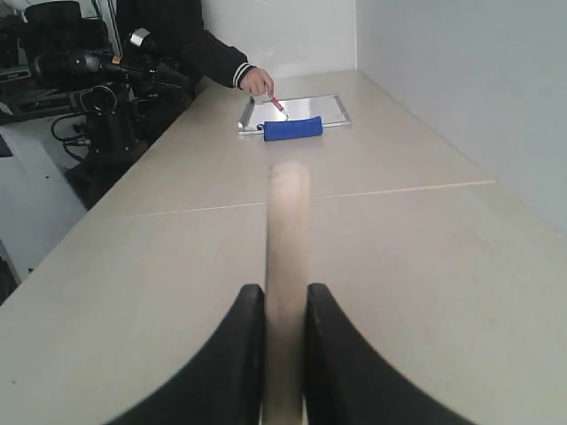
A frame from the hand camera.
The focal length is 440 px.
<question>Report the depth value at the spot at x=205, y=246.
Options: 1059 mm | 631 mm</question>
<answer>631 mm</answer>
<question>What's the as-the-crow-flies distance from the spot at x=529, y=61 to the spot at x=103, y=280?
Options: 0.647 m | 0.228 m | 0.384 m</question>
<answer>0.647 m</answer>
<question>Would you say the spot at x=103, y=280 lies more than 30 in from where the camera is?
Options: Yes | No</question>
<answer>No</answer>
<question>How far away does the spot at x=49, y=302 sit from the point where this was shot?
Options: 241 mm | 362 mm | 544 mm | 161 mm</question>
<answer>544 mm</answer>
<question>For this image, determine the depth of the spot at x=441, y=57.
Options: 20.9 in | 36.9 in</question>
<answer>36.9 in</answer>
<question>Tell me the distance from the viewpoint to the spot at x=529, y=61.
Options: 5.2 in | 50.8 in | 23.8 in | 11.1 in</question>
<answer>23.8 in</answer>
